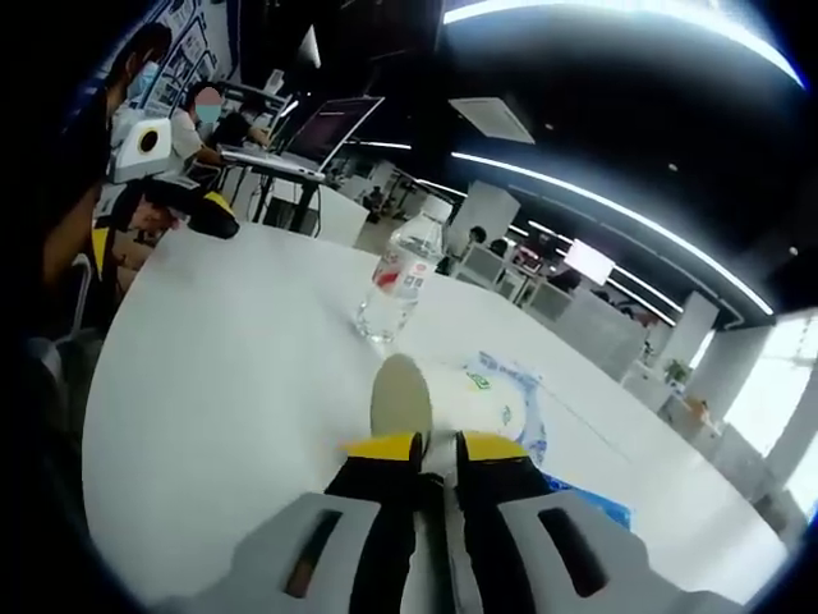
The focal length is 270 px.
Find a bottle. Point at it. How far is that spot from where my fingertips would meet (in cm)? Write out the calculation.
Where the fingertips would meet: pixel (455, 423), depth ≈ 12.8 cm
Bottle: pixel (413, 255), depth ≈ 27.6 cm
Ahead = object depth - fingertip depth = 27.6 - 12.8 = 14.8 cm
Right of the fingertips ≈ -3.1 cm
Down from the fingertips ≈ -11.5 cm
Total distance = sqrt(ahead^2 + right^2 + down^2) = sqrt(14.8^2 + (-3.1)^2 + (-11.5)^2) = 19.0 cm
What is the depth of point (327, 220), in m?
1.897
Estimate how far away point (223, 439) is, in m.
0.115
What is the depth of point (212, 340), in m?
0.175
